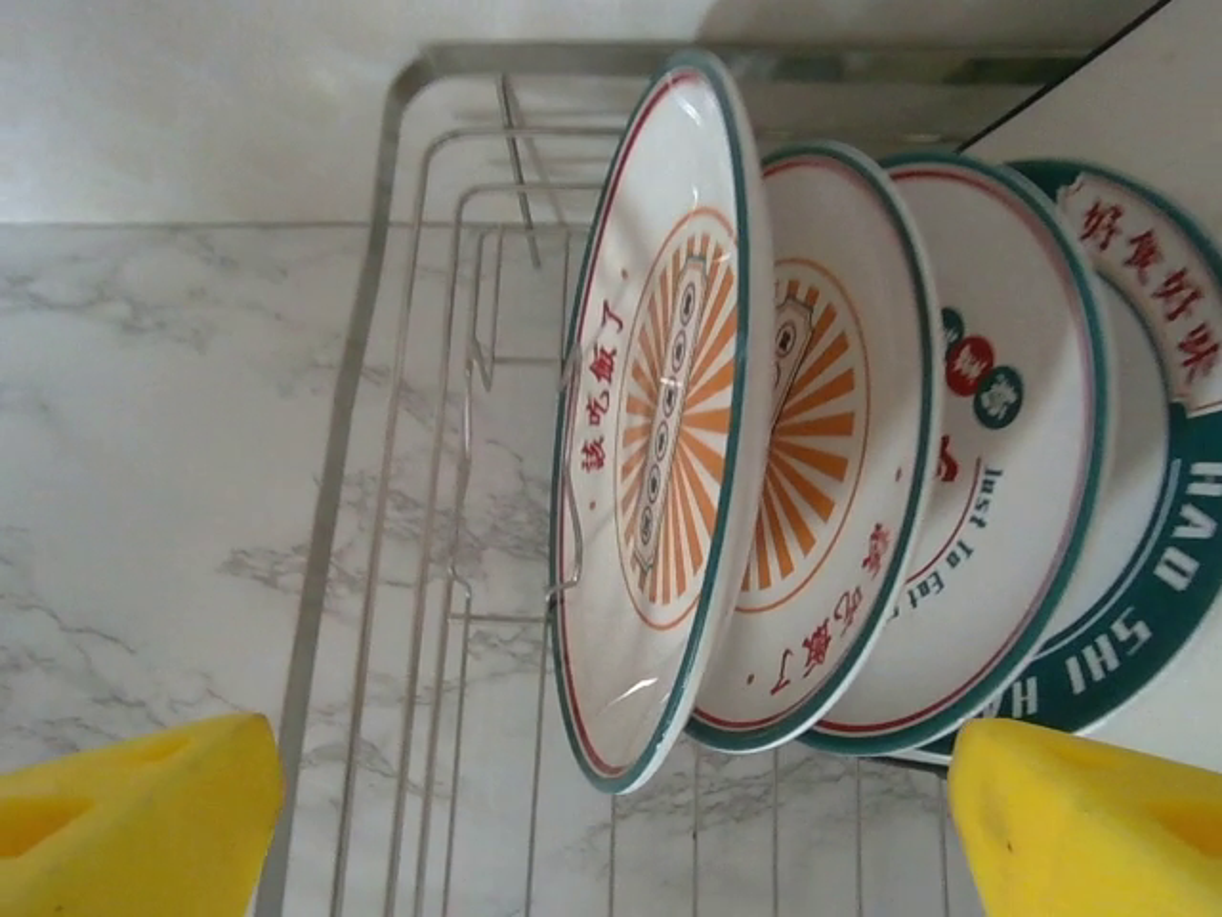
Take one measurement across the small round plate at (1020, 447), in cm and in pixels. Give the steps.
Actual span ≈ 14.0 cm
Opposite edges: (934, 737), (1015, 173)
Apparent span = √((1015 − 934)² + (737 − 173)²) = 570 px
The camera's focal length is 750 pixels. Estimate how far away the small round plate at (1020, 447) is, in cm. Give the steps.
Depth = focal length × actual span / apparent span = 750 × 14.0 / 570 = 18.4 cm
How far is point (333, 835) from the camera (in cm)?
30.3
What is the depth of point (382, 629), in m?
0.322
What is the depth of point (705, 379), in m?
0.200
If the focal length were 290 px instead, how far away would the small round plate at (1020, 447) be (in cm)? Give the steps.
Depth = focal length × actual span / apparent span = 290 × 14.0 / 570 = 7.1 cm
